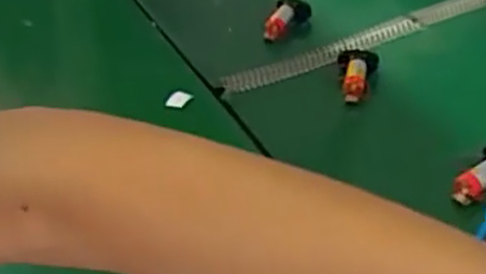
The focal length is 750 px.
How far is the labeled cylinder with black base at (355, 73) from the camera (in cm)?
60.8
